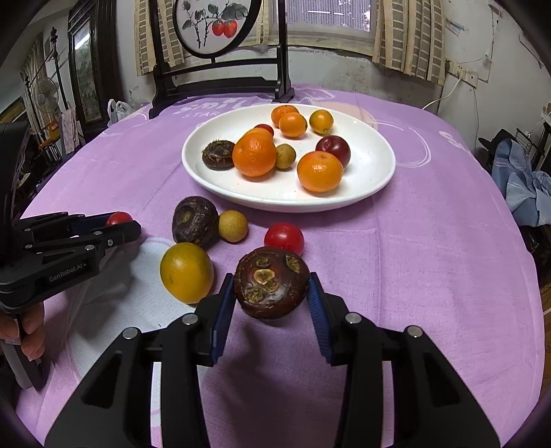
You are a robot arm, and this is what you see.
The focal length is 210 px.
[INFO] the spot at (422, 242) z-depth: 15.9 cm
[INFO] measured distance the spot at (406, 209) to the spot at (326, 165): 9.7 cm
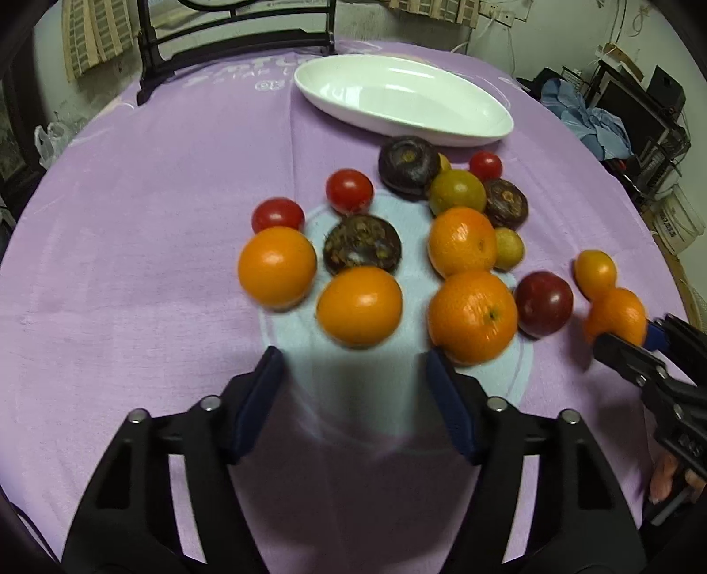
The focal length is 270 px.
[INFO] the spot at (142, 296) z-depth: 12.6 cm
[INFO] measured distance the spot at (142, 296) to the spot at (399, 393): 15.4 cm
